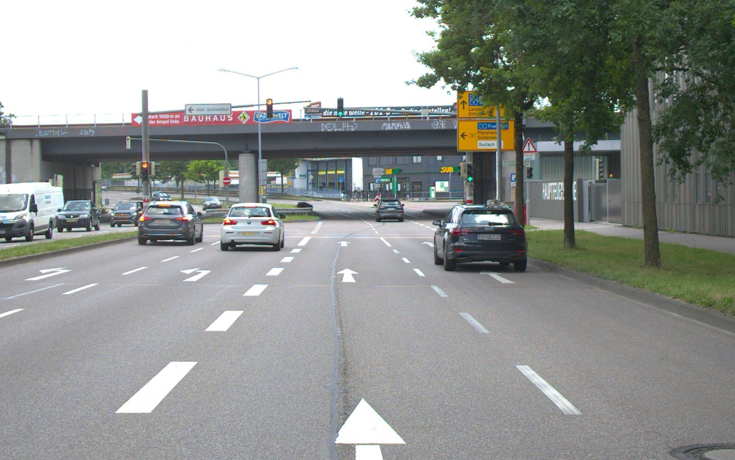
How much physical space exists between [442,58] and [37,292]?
78.7 feet

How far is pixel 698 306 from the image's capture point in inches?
713

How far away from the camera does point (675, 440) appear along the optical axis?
8863mm

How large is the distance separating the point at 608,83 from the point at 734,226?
17958 mm

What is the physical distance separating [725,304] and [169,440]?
1064 centimetres

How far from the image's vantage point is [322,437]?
867cm

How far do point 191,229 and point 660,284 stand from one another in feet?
79.1

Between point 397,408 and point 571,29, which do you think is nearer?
point 397,408

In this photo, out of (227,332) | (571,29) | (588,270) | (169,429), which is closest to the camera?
(169,429)

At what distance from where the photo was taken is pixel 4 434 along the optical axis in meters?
8.82

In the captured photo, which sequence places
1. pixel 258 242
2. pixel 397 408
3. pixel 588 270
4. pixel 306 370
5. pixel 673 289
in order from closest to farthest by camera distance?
1. pixel 397 408
2. pixel 306 370
3. pixel 673 289
4. pixel 588 270
5. pixel 258 242

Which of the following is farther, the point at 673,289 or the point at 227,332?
the point at 673,289

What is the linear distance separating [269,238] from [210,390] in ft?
95.2

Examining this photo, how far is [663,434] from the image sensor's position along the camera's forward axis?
8.96 meters

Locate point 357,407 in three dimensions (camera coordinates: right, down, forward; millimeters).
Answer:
(-75, 1298, 9977)

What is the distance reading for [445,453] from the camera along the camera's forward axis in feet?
27.0

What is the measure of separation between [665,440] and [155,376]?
4696 mm

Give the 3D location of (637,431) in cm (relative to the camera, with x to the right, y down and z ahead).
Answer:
(183, 135, 918)

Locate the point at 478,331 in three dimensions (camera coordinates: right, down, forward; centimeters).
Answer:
(130, 118, 1585)

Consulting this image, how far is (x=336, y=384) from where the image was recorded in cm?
1115

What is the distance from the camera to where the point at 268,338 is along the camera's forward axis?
14882mm

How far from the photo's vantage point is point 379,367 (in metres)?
12.4

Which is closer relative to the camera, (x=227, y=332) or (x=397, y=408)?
(x=397, y=408)
